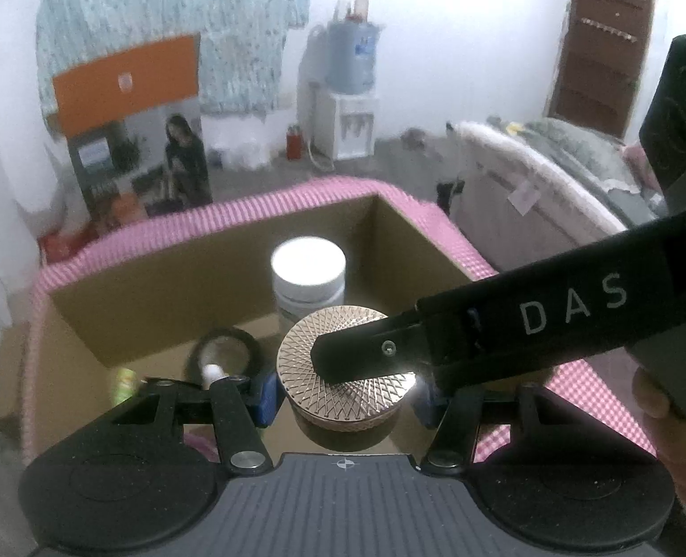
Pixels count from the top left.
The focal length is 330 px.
Question: how far is the patterned lid seen at x=344, y=403 from the open cardboard box seen at x=168, y=276 in real life
Answer: Measured in 3D, the distance from the open cardboard box seen at x=168, y=276 to the patterned lid seen at x=344, y=403 is 18.9 cm.

Question: Which one is closer to the lens, the black tape roll seen at x=224, y=352 or the orange-topped carton seen at x=132, y=125, in this image?
Answer: Comparing the black tape roll seen at x=224, y=352 and the orange-topped carton seen at x=132, y=125, the smaller distance from the camera belongs to the black tape roll.

Question: More than 4.8 cm between the camera and the patterned lid seen at x=344, y=403? (yes/no)
Answer: Yes.

Question: Guess how far the white-capped bottle seen at x=308, y=276 is from the lens.
Answer: The picture puts the white-capped bottle seen at x=308, y=276 at a depth of 20.8 cm.

Question: how much behind point x=258, y=362 is point x=437, y=236
Answer: The depth of point x=437, y=236 minus the depth of point x=258, y=362 comes out to 15.0 cm.

